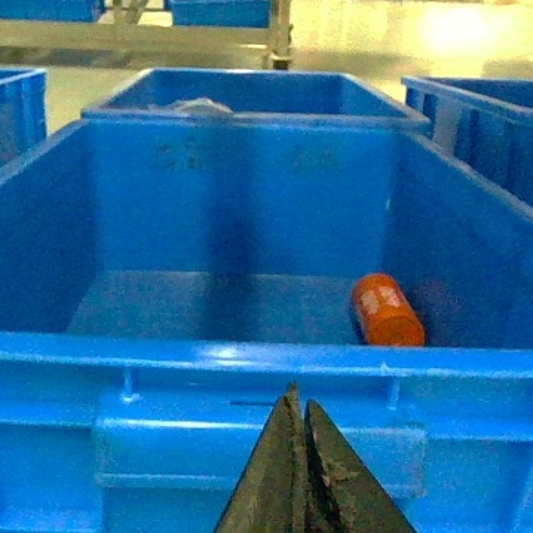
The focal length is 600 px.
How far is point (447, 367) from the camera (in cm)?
17.5
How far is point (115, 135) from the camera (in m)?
0.567
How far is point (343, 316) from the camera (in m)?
0.554
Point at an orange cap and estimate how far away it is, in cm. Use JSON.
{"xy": [388, 319], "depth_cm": 46.6}
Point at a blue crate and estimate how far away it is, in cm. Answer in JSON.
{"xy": [48, 371], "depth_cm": 18.3}
